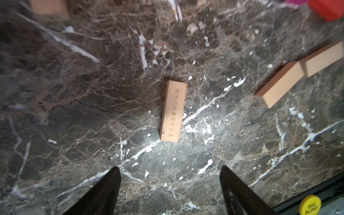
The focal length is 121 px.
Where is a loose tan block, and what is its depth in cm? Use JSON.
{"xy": [172, 111], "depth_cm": 15.6}
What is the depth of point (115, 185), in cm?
8.9
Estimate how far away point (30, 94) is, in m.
0.14
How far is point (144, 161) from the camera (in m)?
0.17
